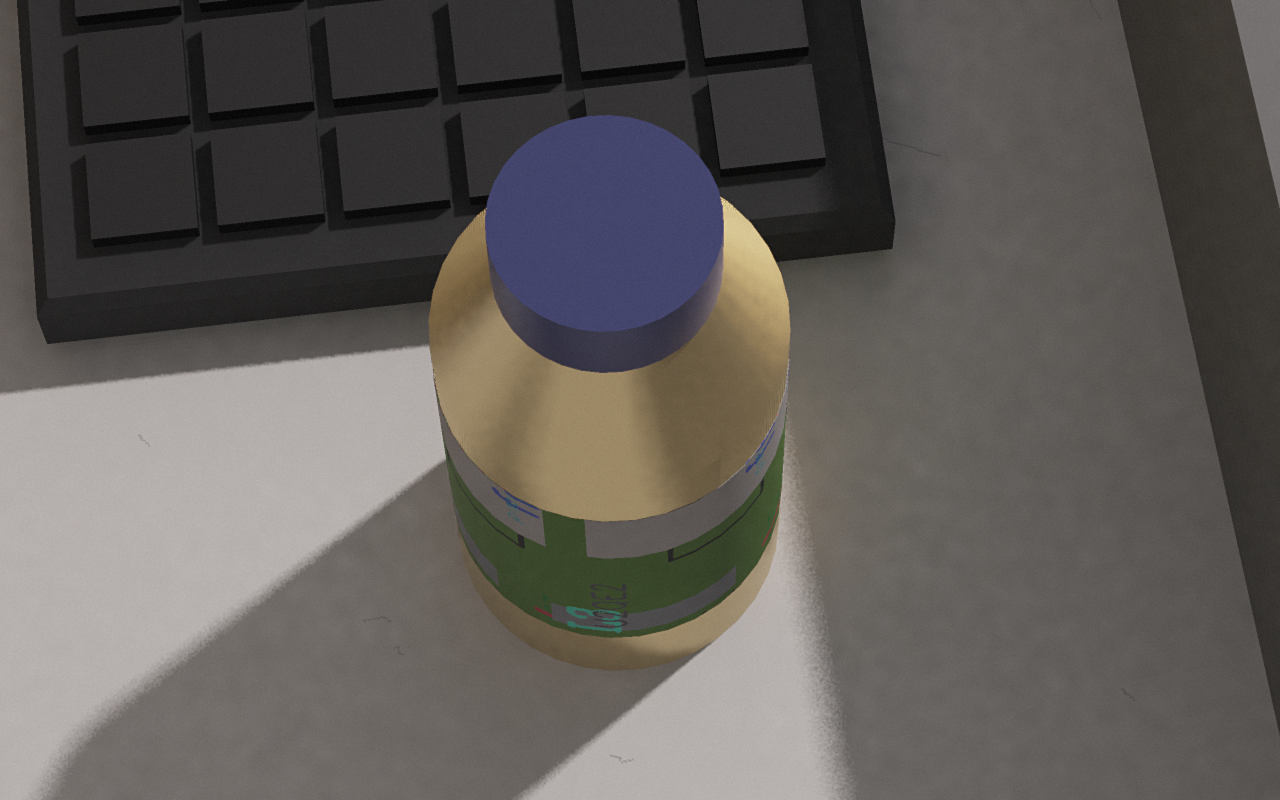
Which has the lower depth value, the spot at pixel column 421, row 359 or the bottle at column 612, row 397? The bottle at column 612, row 397
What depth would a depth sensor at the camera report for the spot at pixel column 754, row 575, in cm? Approx. 57cm
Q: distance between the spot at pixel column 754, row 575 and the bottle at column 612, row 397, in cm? Approx. 8cm
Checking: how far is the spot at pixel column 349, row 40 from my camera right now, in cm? Approx. 60cm
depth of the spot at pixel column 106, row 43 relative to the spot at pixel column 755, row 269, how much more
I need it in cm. Approx. 8cm
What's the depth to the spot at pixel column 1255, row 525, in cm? Approx. 56cm
